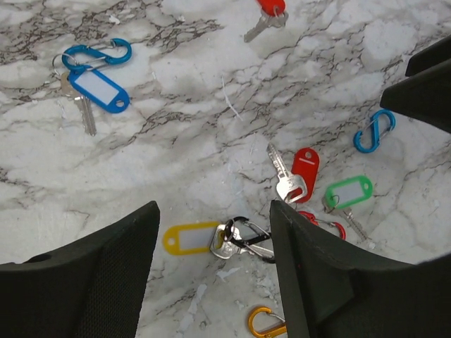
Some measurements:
How far is the key seen at <290, 182> beyond where the jaws currently end, along the gripper axis? -> approximately 5.9 centimetres
How far in front of the tool tip does the blue carabiner seen at <376, 137> sit along the approach axis, ignoring sideways offset? -> approximately 10.3 centimetres
Figure out whether the blue tag seen at <106, 93> lies left or right of the hand. -> left
Q: how far are the fingertips from the green tag seen at <353, 190>? -> approximately 15.0 centimetres
